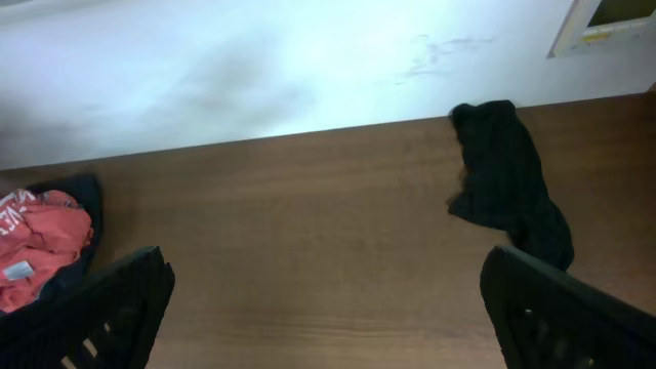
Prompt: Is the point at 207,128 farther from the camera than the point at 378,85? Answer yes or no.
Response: Yes

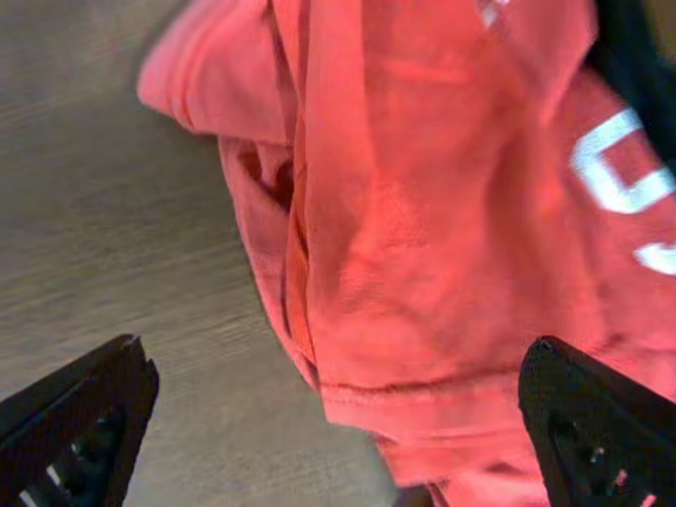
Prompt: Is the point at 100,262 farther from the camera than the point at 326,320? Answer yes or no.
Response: Yes

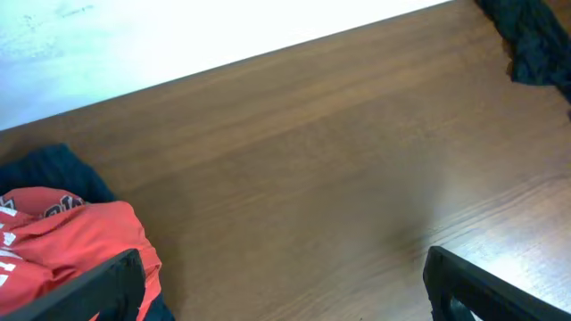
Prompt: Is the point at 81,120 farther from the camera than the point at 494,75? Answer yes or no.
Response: No

